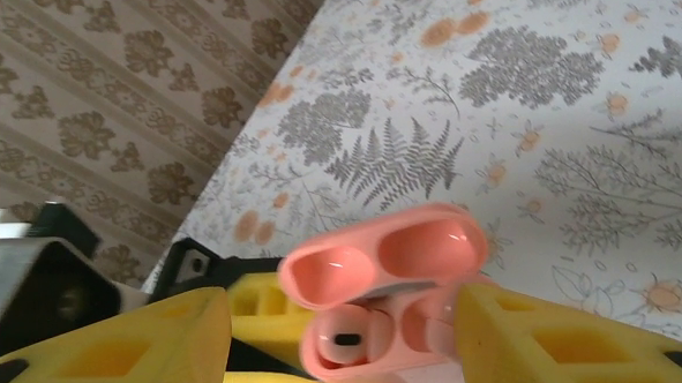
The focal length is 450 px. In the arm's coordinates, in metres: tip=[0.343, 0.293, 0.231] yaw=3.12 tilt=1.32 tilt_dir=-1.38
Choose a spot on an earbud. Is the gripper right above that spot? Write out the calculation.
Earbud: at (352, 333)
Spot straight below the gripper: (430, 355)
Gap right in the picture ≈ -0.019 m
Gap up in the picture ≈ 0.009 m
Picture right, in the arm's axes = (cos(yaw), sin(yaw)) = (cos(3.12), sin(3.12)) = (-1.000, 0.022)
Picture up, in the arm's axes = (-sin(yaw), cos(yaw)) = (-0.022, -1.000)
Move = gap right · picture right + gap up · picture up = -0.019 · (-1.000, 0.022) + 0.009 · (-0.022, -1.000) = (0.019, -0.009) m
Target = tip + move = (0.343, 0.293) + (0.019, -0.009) = (0.362, 0.284) m
Distance to move = √(0.019² + (-0.009)²) = 0.021 m
Lined up (within 0.02 m)? 0.021 ≥ 0.02, so no
